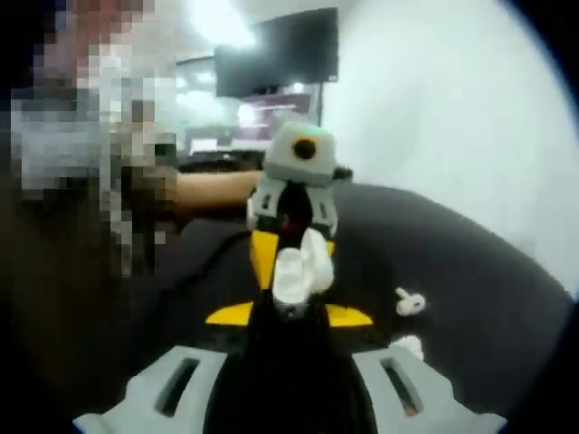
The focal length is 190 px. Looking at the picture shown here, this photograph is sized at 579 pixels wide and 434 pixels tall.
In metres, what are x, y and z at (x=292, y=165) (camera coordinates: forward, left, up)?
(0.196, -0.003, 0.055)

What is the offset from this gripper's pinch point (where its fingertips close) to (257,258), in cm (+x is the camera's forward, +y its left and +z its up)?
(1.0, 3.5, 2.6)

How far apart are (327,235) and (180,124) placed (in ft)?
8.949

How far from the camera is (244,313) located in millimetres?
90

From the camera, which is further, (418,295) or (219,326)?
(418,295)

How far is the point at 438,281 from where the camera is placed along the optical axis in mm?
146

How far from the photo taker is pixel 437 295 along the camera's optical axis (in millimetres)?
128

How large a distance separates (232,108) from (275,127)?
241.7 cm

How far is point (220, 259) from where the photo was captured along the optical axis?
7.17 inches

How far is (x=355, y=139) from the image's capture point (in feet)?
3.701

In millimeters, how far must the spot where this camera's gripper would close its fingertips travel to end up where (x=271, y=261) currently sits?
35

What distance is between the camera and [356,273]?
0.168 meters

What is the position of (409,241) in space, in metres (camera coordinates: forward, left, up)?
(0.235, -0.171, -0.033)

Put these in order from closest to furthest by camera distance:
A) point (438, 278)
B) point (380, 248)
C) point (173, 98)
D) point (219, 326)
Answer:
point (219, 326) → point (438, 278) → point (380, 248) → point (173, 98)

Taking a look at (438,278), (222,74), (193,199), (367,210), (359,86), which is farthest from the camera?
(359,86)

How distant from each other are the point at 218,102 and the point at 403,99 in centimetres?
223.8

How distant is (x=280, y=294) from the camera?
0.104m

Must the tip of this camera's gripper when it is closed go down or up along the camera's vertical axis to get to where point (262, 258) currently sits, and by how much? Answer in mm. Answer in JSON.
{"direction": "up", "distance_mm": 26}

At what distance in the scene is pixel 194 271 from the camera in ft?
0.515

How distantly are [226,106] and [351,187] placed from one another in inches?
87.99

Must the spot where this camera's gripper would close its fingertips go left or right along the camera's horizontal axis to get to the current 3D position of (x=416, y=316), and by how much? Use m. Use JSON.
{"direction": "right", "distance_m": 0.086}

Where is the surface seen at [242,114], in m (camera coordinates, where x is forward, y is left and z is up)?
(0.830, 0.237, 0.518)

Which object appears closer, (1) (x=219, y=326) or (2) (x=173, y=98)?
(1) (x=219, y=326)

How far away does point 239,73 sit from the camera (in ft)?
2.367

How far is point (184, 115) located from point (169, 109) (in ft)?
0.916

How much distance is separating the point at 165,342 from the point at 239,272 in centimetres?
9.3

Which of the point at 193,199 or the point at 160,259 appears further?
the point at 193,199
